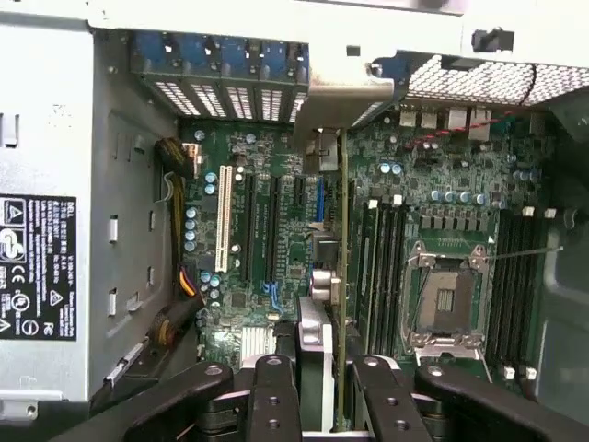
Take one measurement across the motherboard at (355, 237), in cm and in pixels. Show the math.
Actual size ≈ 31.2 cm
Endpoints: (185, 239), (543, 236)
Size in pixels = √((543 − 185)² + (239 − 236)²) = 358 px
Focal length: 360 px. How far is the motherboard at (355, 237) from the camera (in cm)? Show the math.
Depth = focal length × actual size / size in pixels = 360 × 31.2 / 358 = 31.4 cm
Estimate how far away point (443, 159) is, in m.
0.31
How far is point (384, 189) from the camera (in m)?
0.31
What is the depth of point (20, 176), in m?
0.15
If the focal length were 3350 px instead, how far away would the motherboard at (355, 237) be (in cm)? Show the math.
Depth = focal length × actual size / size in pixels = 3350 × 31.2 / 358 = 292.0 cm
